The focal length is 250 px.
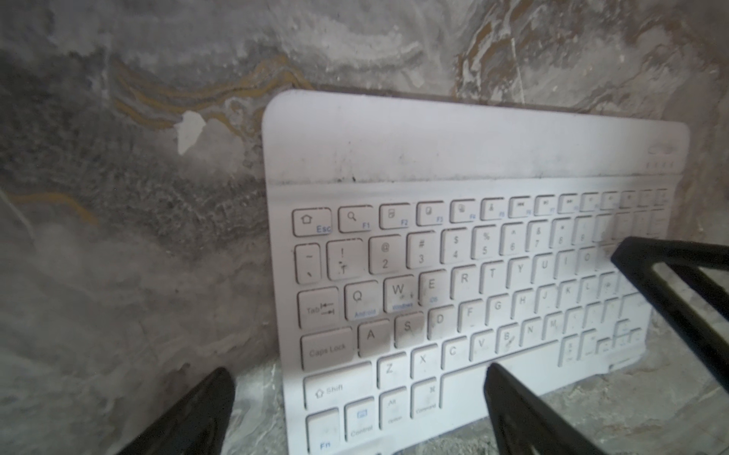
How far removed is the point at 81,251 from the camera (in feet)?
0.244

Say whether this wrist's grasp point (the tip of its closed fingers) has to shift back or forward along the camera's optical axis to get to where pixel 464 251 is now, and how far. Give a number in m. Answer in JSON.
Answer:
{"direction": "forward", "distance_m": 0.022}

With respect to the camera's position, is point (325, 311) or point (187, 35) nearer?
point (187, 35)

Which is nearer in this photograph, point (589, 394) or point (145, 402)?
point (145, 402)

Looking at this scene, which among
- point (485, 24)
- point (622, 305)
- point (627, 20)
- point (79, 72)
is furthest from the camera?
point (622, 305)

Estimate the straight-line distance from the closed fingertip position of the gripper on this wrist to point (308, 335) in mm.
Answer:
24

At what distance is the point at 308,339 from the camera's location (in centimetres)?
10.0

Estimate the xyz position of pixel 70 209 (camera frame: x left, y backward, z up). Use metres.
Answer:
(0.082, -0.072, 0.006)

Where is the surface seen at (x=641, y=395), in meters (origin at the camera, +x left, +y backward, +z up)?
(-0.226, -0.202, -0.122)

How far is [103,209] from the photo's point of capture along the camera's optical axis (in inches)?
2.94

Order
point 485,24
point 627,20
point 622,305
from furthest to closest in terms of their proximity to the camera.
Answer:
point 622,305, point 627,20, point 485,24

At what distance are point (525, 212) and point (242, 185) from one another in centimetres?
12.8

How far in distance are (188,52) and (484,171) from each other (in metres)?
0.115

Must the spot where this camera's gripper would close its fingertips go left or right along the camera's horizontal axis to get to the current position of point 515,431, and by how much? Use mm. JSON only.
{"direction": "right", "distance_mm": 49}

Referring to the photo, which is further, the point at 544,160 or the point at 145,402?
the point at 544,160

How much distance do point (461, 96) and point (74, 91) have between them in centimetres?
12.7

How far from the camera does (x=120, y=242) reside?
0.077m

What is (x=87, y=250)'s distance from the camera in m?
0.075

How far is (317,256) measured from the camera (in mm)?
95

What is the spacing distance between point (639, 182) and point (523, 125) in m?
0.099

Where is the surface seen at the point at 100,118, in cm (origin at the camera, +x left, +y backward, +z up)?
(7.2, -7.1, 3.0)

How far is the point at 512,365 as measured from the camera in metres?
0.142

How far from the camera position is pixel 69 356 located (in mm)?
77

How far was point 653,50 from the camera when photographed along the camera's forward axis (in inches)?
5.41

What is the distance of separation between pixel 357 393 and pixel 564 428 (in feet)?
0.242

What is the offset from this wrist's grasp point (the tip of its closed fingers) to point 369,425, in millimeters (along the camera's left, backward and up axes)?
(-5, -21, -32)

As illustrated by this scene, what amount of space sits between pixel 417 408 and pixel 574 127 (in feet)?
0.494
